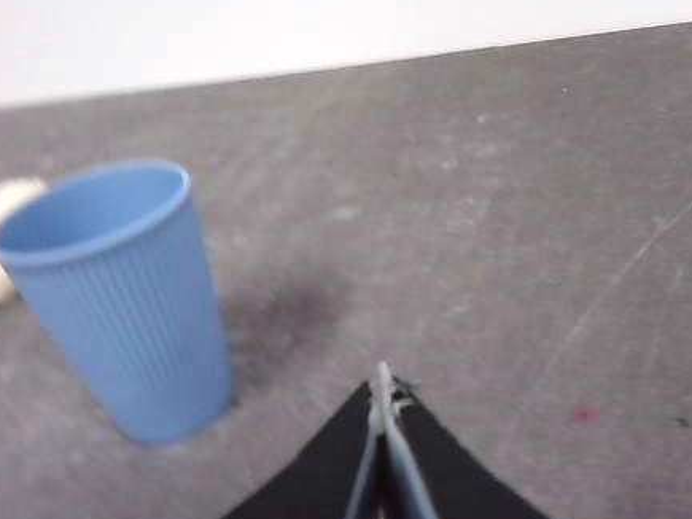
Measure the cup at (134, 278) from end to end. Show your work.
Actual size ≈ 12.8 cm
Opposite edges: (65, 176), (222, 408)
Size in the image = √((222 − 65)² + (408 − 176)²) = 280 px
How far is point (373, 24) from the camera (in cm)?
75.1
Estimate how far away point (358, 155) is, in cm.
56.7
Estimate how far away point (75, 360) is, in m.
0.302
